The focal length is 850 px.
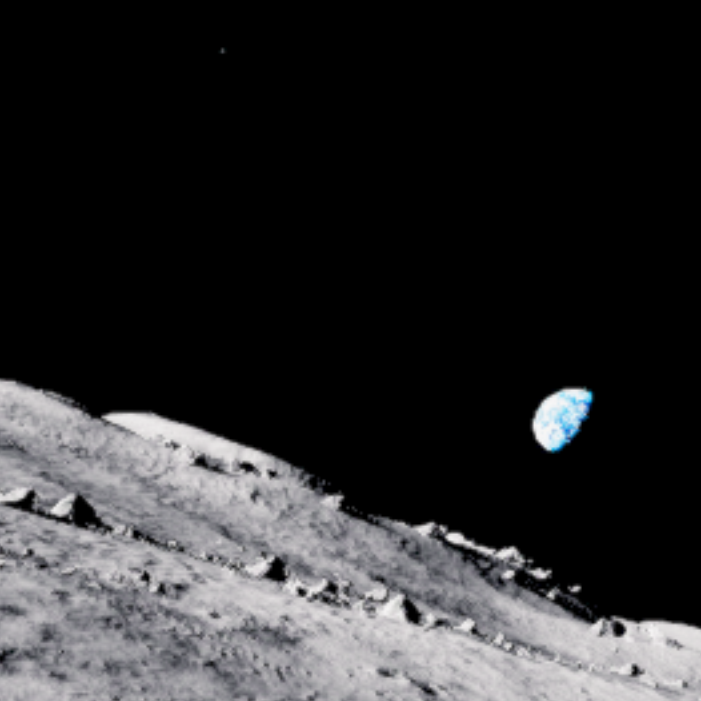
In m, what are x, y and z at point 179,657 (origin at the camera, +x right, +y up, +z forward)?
(-2.87, -5.36, 14.36)

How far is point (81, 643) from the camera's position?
13.3 metres

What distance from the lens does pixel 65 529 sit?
36.6 metres

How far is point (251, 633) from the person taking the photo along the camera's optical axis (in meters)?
19.2

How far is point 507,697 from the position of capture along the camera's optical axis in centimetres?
1913

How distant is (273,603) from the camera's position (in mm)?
27032

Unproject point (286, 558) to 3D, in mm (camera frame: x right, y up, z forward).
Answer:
(-5277, -18603, 72916)

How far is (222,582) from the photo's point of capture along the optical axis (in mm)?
30478

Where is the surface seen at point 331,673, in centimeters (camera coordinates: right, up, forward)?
(-38, -675, 1681)

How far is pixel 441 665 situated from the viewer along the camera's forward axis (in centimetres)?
2178

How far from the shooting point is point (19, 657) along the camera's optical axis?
11439 mm

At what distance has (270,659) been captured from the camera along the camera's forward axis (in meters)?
16.5
